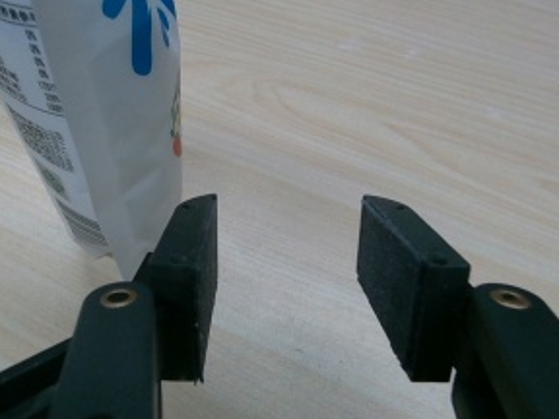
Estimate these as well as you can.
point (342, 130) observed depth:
0.24 meters.
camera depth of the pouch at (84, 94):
0.09 meters.
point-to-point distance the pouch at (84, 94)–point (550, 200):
0.23 meters.
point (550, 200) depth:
0.22 meters.
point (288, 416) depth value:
0.14 meters.
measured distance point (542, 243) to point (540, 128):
0.09 meters.
